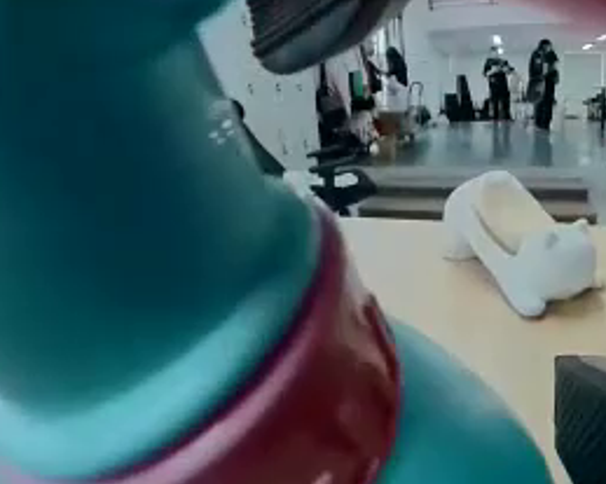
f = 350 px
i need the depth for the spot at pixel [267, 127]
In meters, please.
2.491 meters

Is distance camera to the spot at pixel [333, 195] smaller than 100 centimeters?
No

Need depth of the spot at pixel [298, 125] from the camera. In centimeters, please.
278.4 centimeters

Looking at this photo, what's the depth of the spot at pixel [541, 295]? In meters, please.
0.232 meters

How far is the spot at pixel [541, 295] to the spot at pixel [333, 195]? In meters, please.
1.779 meters

